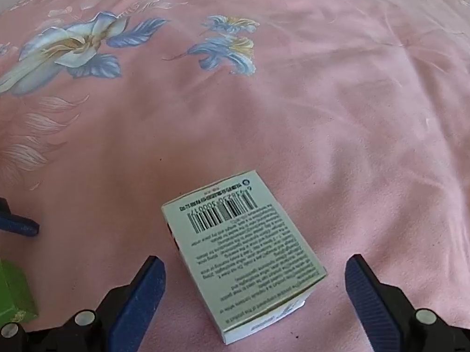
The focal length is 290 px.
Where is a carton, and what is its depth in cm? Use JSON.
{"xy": [243, 250], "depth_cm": 9.9}
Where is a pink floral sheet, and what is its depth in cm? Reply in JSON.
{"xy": [303, 69], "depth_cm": 22.2}
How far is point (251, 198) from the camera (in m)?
0.112
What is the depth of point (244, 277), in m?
0.093
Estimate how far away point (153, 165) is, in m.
0.167
